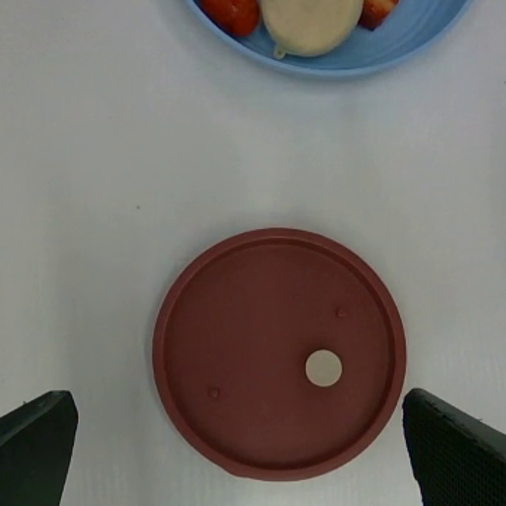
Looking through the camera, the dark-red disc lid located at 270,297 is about 335 millimetres away.
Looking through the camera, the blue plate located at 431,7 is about 353 millimetres away.
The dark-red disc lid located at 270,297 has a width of 145 millimetres.
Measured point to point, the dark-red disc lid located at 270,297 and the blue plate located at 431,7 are 211 millimetres apart.
